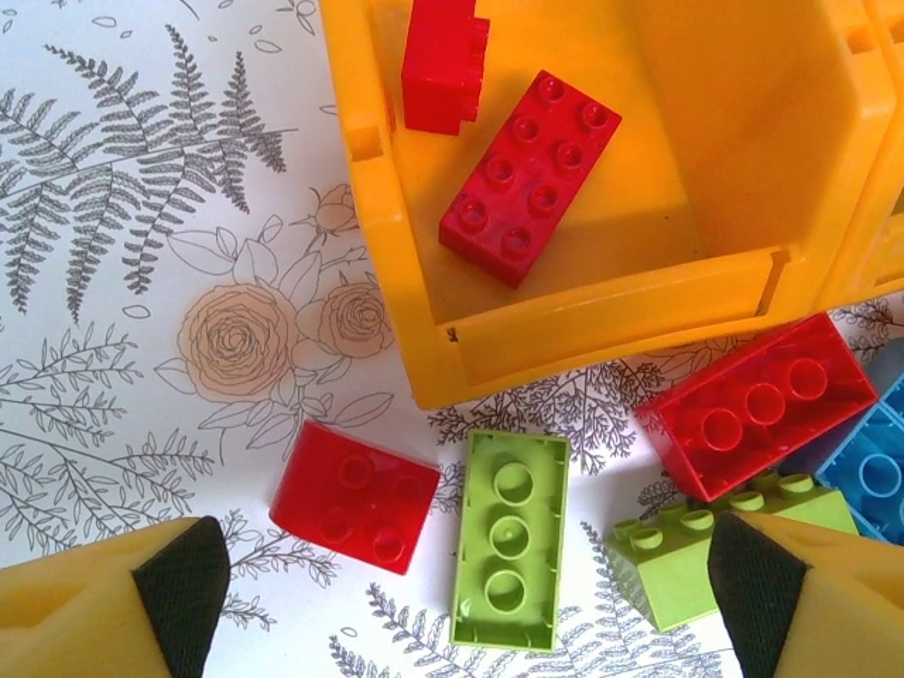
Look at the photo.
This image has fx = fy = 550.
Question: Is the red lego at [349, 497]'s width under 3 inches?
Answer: Yes.

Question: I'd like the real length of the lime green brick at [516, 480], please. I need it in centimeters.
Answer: 6.4 centimeters.

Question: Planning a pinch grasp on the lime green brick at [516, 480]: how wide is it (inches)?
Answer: 1.2 inches.

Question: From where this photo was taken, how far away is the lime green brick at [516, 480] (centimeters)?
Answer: 17.3 centimeters.

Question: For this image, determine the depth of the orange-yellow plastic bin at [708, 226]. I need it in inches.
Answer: 7.4 inches.

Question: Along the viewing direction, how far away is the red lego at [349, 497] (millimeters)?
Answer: 160 millimeters.

